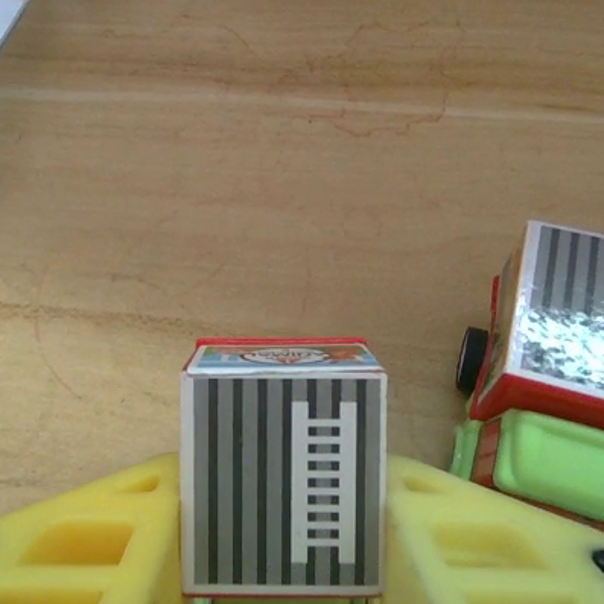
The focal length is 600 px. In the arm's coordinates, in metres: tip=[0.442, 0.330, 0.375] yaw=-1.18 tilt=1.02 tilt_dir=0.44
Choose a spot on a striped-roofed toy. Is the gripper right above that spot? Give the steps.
Striped-roofed toy: pixel (282, 475)
Going straight down, the gripper lands at: (284, 482)
Gap right in the image ≈ 0.001 m
Gap up in the image ≈ -0.003 m
Image right, in the arm's axes = (cos(yaw), sin(yaw)) = (cos(-1.18), sin(-1.18)) = (0.381, -0.925)
Image up, in the arm's axes = (-sin(yaw), cos(yaw)) = (0.925, 0.381)
Move = gap right · image right + gap up · image up = 0.001 · (0.381, -0.925) + (-0.003) · (0.925, 0.381) = (-0.002, -0.002) m
Target = tip + move = (0.442, 0.330) + (-0.002, -0.002) = (0.440, 0.328) m
Length of the move = √((-0.002)² + (-0.002)²) = 0.003 m
Lined up (within 0.02 m)? 0.003 < 0.02, so yes
